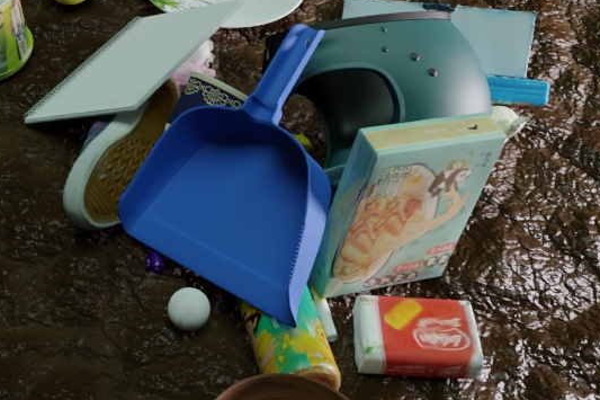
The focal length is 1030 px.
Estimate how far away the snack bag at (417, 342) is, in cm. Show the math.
Edges: (353, 335), (480, 342)
Actual size across the line of sight ≈ 12.0 cm
Size in the image = √((480 - 353)² + (342 - 335)²) = 127 px
Distance = focal length × actual size / size in the image = 1030 × 12.0 / 127 = 97.3 cm
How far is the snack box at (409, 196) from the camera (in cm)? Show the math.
Edges: (312, 286), (503, 125)
Actual size across the line of sight ≈ 23.8 cm
Size in the image = √((503 - 312)² + (286 - 125)²) = 250 px
Distance = focal length × actual size / size in the image = 1030 × 23.8 / 250 = 98.1 cm
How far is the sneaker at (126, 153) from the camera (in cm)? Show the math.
Edges: (169, 79), (94, 229)
Actual size across the line of sight ≈ 18.2 cm
Size in the image = √((169 - 94)² + (229 - 79)²) = 168 px
Distance = focal length × actual size / size in the image = 1030 × 18.2 / 168 = 111.6 cm
